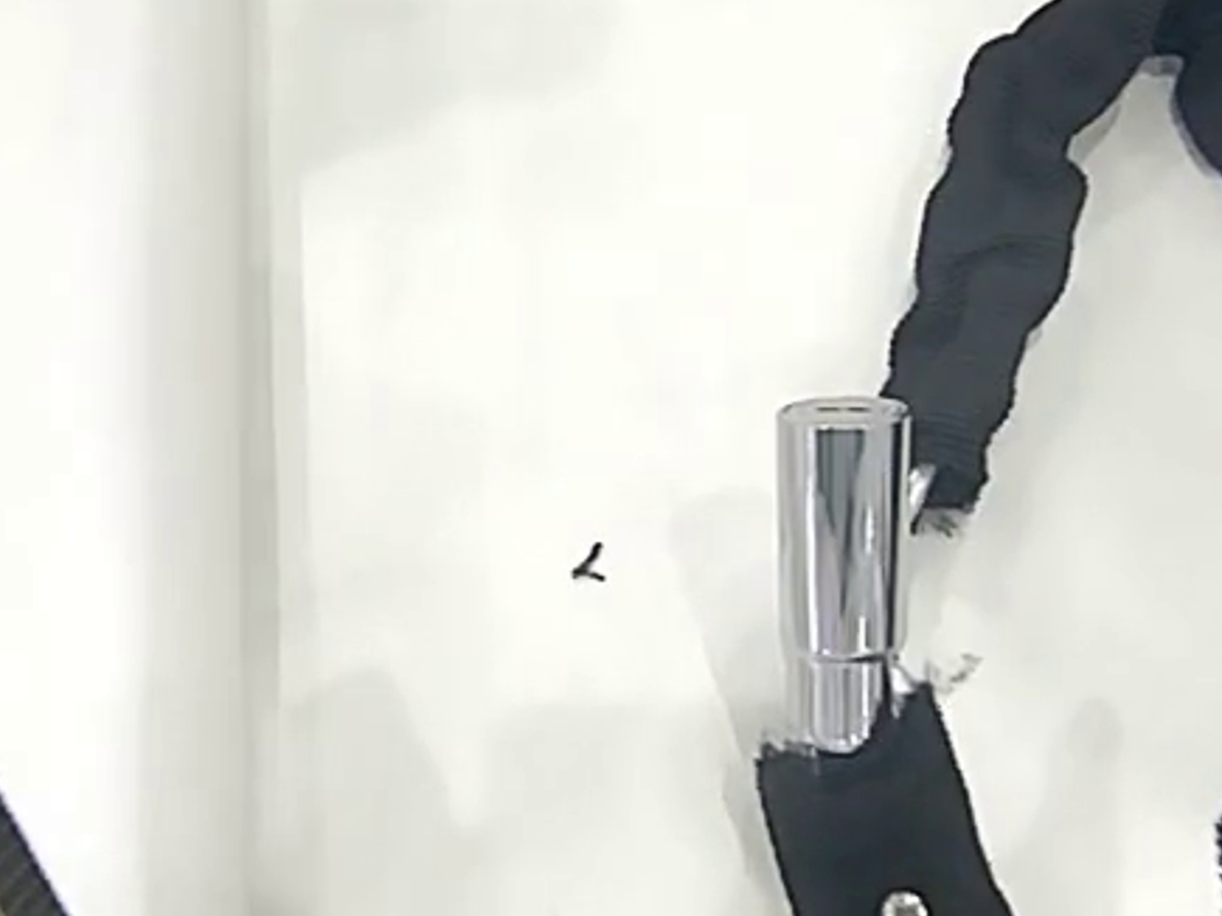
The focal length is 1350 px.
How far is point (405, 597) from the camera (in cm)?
22.6
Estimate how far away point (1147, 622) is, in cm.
21.8
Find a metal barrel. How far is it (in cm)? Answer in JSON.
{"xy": [844, 571], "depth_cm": 18.6}
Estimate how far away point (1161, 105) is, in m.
0.248
